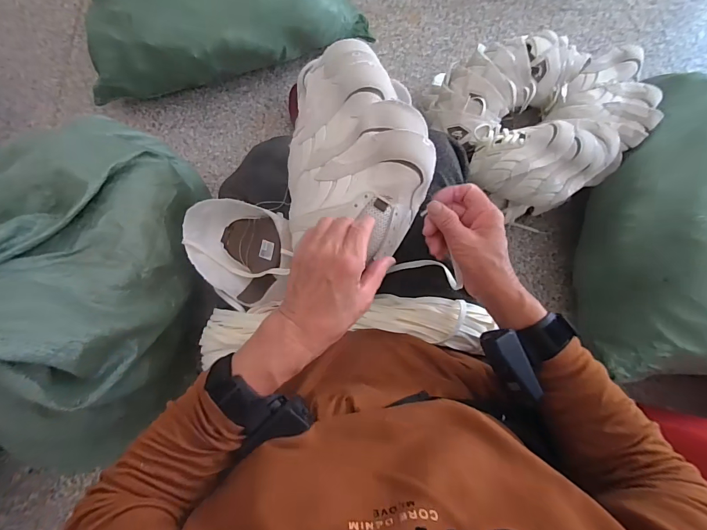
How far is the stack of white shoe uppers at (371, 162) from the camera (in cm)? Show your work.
Edge pixels: (368, 44), (368, 258)
True span: about 26.4 cm
Apparent span = 258 - 44 = 214 px
Focal length: about 360 px
Depth = focal length * true span / apparent span = 360 * 26.4 / 214 = 44.4 cm
